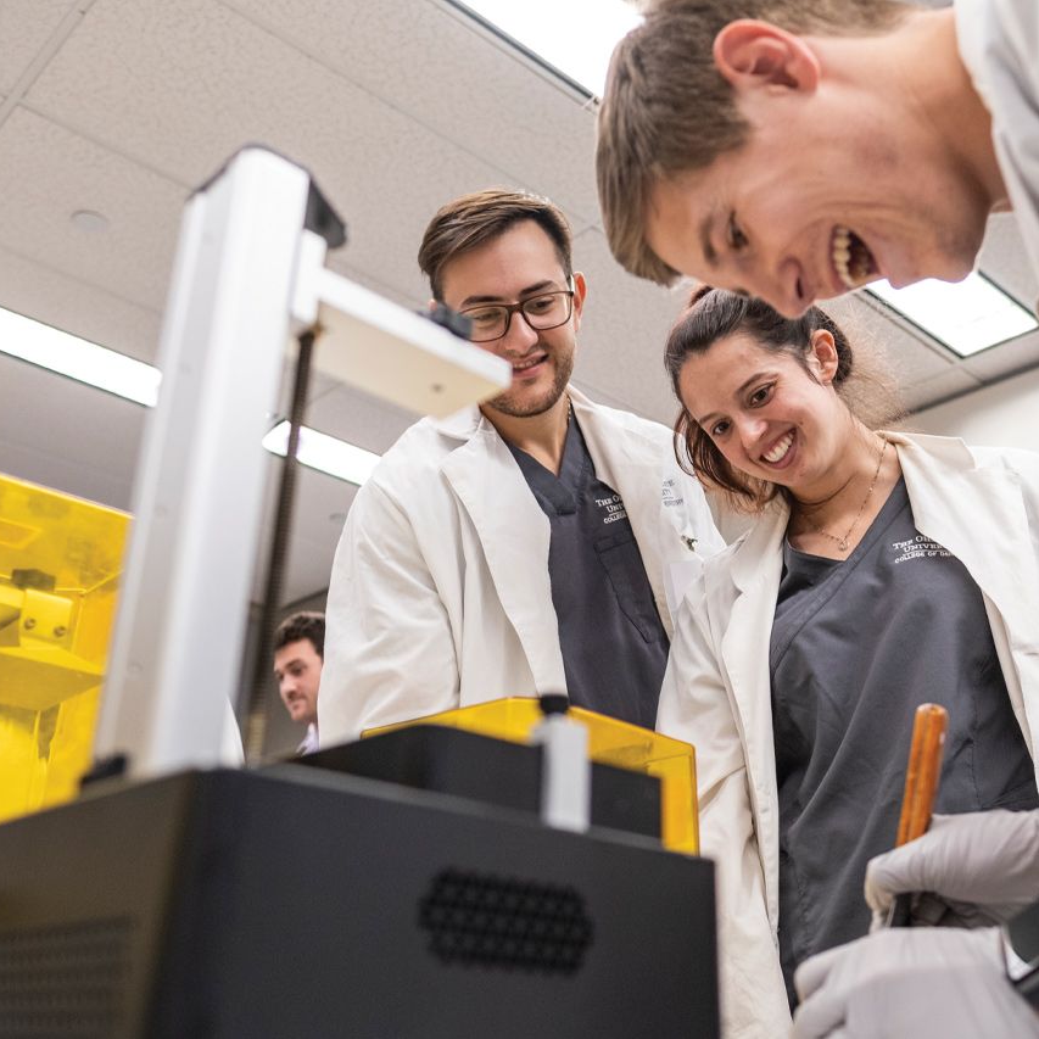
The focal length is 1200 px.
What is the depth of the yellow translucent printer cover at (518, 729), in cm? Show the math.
Edges: (367, 730), (698, 851)
Actual size: about 31.6 cm
Size in pixels = sqrt((698 - 367)^2 + (851 - 730)^2) = 352 px
Distance from the camera = focal length * actual size / size in pixels = 1200 * 31.6 / 352 = 107.7 cm
